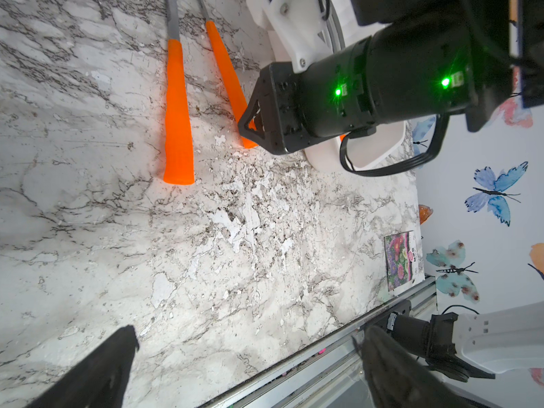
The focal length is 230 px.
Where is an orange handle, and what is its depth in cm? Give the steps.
Location: (178, 174)
Edges: (179, 41), (179, 184)
Size in the image = 184 - 41 = 143 px
Real size: about 14.5 cm
Distance from the camera = focal length * real size / size in the image = 230 * 14.5 / 143 = 23.3 cm
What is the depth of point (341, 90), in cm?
16.0
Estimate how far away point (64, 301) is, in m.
0.184
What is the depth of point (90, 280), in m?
0.195
